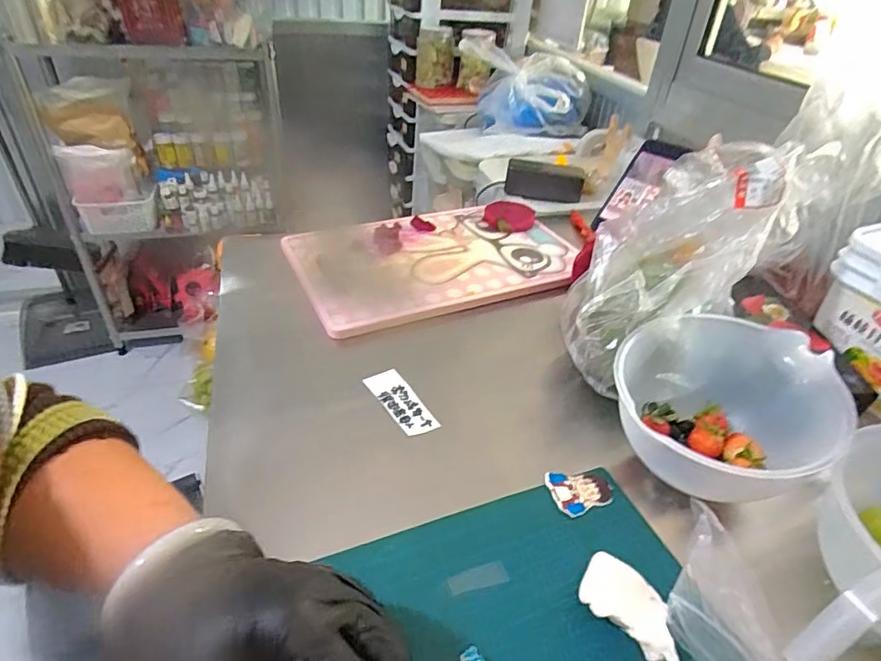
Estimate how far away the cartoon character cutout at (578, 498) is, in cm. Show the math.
Opposite edges: (547, 488), (612, 489)
Physical size ≈ 5.2 cm
Size in the image = √((612 − 547)² + (489 − 488)²) = 65 px
Focal length ≈ 530 px
Depth = focal length × physical size / size in the image = 530 × 5.2 / 65 = 42.4 cm
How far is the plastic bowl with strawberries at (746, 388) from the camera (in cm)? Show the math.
Opposite edges: (618, 408), (856, 409)
Physical size ≈ 19.2 cm
Size in the image = √((856 − 618)² + (409 − 408)²) = 238 px
Depth = focal length × physical size / size in the image = 530 × 19.2 / 238 = 42.8 cm
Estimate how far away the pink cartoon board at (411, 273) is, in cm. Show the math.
Opposite edges: (303, 290), (577, 249)
Physical size ≈ 36.4 cm
Size in the image = √((577 − 303)² + (290 − 249)²) = 277 px
Depth = focal length × physical size / size in the image = 530 × 36.4 / 277 = 69.6 cm
